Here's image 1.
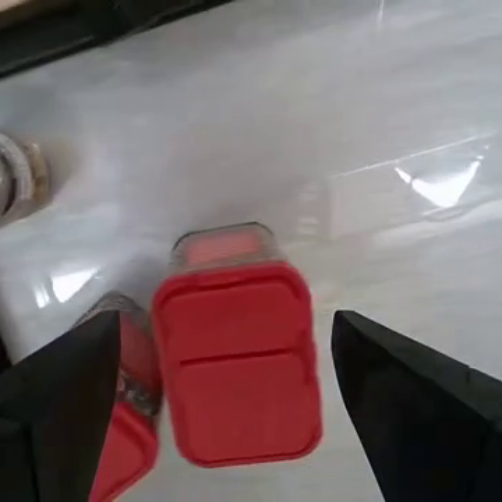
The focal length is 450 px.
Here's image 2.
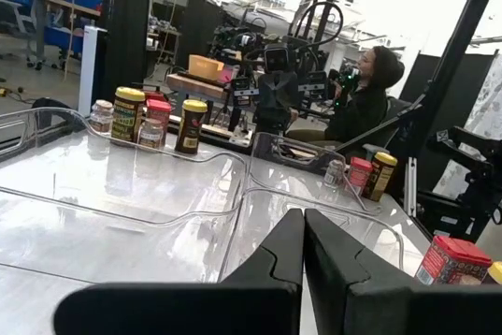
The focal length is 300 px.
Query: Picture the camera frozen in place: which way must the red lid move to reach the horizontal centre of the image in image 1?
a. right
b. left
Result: a
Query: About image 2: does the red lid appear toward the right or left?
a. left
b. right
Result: b
